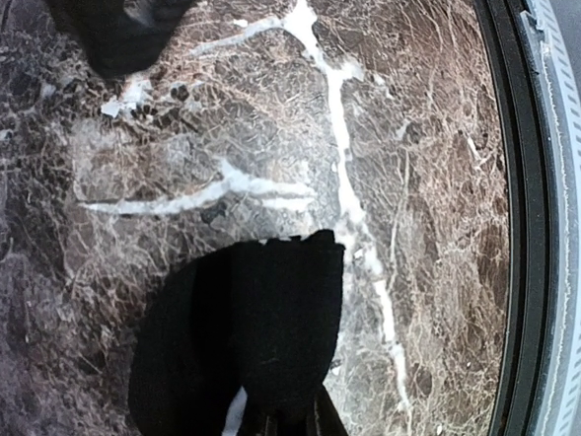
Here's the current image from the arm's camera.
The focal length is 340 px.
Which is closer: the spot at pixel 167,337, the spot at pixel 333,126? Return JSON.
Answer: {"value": "spot at pixel 167,337"}
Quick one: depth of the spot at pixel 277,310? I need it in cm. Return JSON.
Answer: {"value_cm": 8.8}
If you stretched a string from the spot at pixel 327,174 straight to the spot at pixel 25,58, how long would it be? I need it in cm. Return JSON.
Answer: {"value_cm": 11.5}
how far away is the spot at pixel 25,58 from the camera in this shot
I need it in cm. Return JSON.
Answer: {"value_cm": 8.2}
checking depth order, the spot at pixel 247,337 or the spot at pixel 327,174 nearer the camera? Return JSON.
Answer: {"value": "spot at pixel 247,337"}
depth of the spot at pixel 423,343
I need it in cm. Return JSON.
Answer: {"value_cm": 12.4}
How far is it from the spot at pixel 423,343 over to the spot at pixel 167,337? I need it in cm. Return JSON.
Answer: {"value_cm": 9.8}
